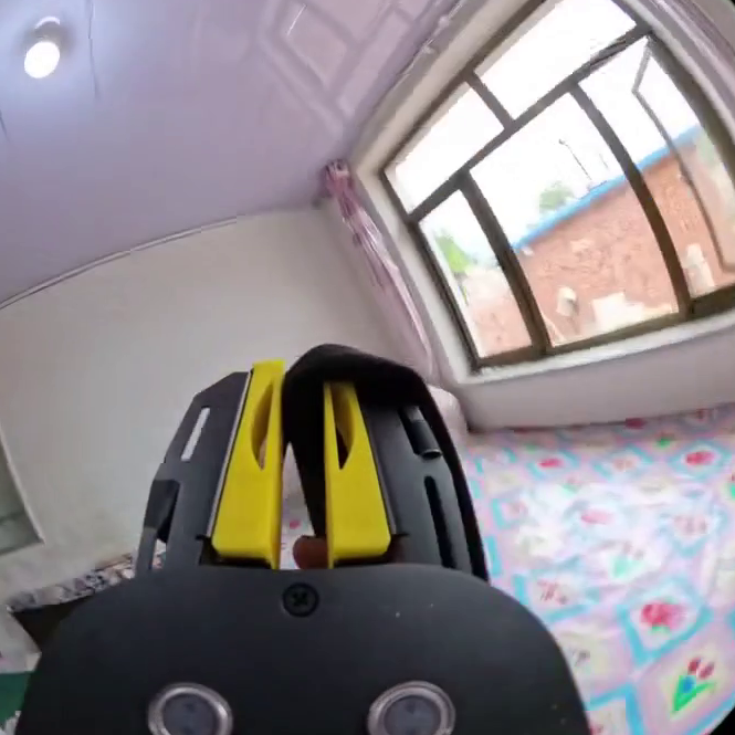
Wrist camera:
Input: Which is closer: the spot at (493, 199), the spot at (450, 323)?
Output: The spot at (493, 199).
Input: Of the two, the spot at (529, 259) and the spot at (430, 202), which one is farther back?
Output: The spot at (430, 202).
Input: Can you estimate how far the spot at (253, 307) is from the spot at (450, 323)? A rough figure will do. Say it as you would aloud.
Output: One hundred fifty-one centimetres.
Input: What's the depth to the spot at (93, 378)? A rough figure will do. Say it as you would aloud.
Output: One hundred fifty-eight centimetres.
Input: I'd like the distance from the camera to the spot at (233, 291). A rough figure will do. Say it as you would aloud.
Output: Two hundred fifteen centimetres.
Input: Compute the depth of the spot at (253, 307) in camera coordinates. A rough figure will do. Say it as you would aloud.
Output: Two hundred twenty centimetres.
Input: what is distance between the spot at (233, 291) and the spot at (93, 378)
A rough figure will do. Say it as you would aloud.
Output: One hundred twenty-three centimetres.
